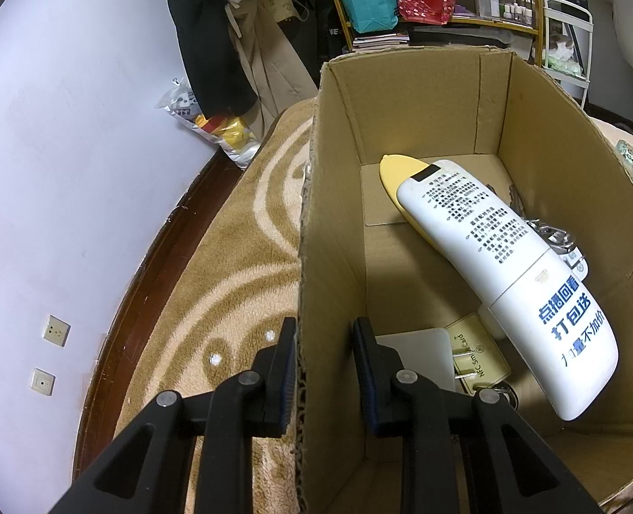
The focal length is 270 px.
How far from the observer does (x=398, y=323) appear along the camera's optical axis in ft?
0.53

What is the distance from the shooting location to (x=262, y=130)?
3.001ft

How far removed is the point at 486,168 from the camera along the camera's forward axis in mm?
196

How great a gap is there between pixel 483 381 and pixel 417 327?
55mm

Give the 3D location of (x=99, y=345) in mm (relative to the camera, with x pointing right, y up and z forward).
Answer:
(-783, -316, 714)

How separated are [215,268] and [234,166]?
97.7cm

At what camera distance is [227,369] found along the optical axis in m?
0.20

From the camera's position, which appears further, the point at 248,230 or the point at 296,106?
the point at 296,106

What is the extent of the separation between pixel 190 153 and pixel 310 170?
1.05 meters

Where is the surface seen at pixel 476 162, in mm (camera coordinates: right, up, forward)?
(142, 84, 202)

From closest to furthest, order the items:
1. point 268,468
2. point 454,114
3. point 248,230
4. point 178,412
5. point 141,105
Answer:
1. point 178,412
2. point 268,468
3. point 454,114
4. point 248,230
5. point 141,105

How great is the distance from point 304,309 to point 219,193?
1113 millimetres

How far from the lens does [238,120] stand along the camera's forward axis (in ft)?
2.78

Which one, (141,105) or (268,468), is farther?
(141,105)

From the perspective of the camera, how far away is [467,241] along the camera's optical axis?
10.2cm

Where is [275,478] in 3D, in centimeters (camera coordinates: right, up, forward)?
(-2.8, -14.6, 13.5)

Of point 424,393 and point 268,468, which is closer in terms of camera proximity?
point 424,393

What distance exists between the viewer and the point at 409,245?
18.7 centimetres

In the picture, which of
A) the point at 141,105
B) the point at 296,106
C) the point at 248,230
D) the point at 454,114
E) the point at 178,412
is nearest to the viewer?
the point at 178,412

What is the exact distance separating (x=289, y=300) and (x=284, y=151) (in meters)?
0.21

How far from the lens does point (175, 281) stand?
2.915 feet

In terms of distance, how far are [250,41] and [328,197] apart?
86.9 centimetres

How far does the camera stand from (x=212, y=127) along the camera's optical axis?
82.9cm
